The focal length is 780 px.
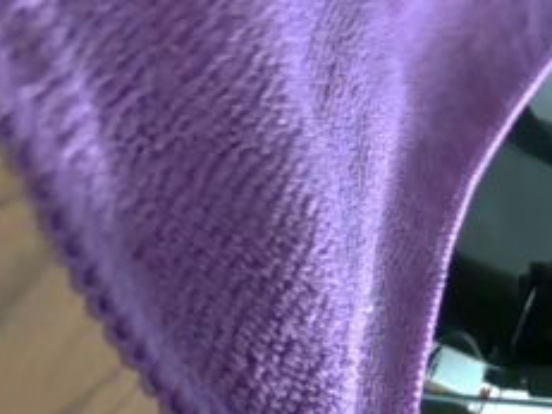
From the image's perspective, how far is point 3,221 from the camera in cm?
15.1

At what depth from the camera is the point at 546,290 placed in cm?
46.6

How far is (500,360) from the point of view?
472mm

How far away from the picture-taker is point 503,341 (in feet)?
1.55

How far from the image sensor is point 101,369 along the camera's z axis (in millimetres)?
210
